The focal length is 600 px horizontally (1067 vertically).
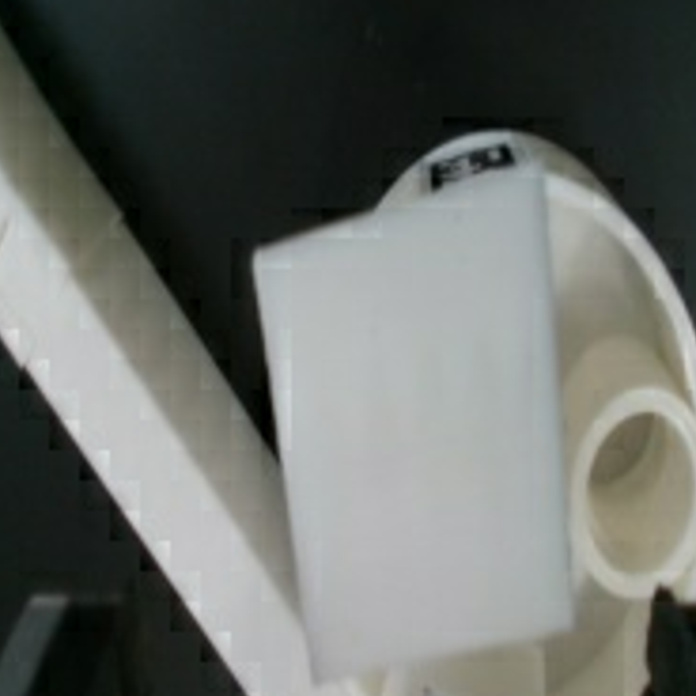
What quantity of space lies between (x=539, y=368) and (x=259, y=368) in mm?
119

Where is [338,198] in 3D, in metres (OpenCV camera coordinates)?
(-0.003, -0.024, 0.167)

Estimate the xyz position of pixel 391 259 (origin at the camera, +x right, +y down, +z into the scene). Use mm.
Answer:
(5, -6, 70)

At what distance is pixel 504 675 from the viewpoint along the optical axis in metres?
0.15

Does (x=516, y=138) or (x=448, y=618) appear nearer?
(x=448, y=618)

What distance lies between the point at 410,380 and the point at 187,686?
16.0 centimetres

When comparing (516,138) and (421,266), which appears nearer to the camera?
(421,266)

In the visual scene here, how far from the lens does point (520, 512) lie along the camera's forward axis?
74mm

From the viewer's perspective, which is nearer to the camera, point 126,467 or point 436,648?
point 436,648

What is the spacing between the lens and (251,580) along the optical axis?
0.523 ft

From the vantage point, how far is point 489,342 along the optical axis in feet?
0.23

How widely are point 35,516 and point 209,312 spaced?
7.4cm

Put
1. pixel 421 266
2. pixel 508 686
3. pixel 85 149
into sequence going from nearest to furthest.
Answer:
pixel 421 266 → pixel 508 686 → pixel 85 149

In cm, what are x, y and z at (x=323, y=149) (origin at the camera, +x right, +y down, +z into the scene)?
(-0.7, -3.1, 16.4)

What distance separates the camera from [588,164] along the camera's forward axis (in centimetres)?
15.8

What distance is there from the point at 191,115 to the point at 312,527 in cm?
10.9

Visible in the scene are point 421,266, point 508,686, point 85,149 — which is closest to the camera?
point 421,266

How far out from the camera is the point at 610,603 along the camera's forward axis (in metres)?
0.17

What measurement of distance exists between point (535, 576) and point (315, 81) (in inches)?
4.24

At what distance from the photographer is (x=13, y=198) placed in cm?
14.4

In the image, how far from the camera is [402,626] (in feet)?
0.26

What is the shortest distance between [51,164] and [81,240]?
15 millimetres

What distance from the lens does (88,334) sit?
0.15 meters
